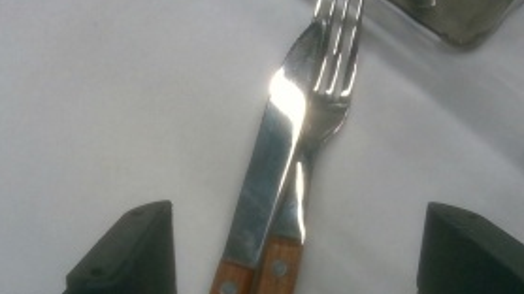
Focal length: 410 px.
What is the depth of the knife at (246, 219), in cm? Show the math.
Physical size ~ 1.3 cm
Edges: (234, 216), (268, 226)
Size in the image = sqrt((268 - 234)**2 + (226 - 216)**2) = 35 px
Distance from the camera = focal length * physical size / size in the image = 410 * 1.3 / 35 = 15.2 cm
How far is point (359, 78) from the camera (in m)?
0.172
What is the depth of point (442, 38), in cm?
17.1
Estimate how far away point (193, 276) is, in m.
0.159
